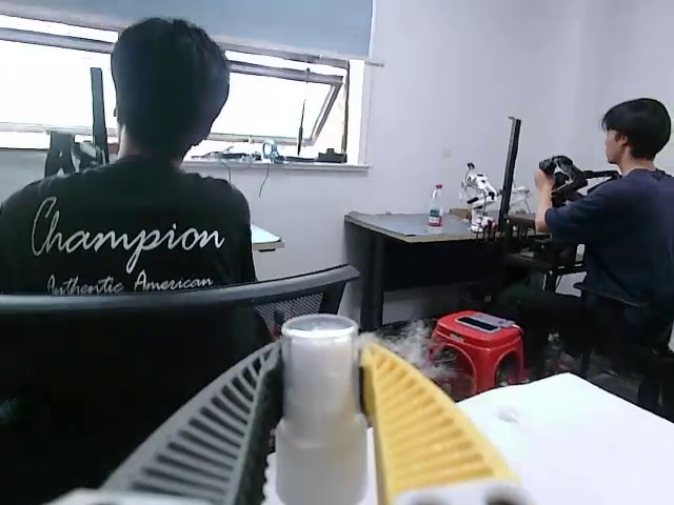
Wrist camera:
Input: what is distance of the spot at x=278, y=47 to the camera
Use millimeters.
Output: 2093 mm
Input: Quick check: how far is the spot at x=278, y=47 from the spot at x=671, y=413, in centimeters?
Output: 200.0 cm
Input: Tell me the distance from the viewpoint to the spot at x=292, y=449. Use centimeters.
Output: 12.0 cm
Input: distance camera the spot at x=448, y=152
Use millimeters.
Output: 2571 mm
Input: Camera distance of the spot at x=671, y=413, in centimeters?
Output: 145.1 cm
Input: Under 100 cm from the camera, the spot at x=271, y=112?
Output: No
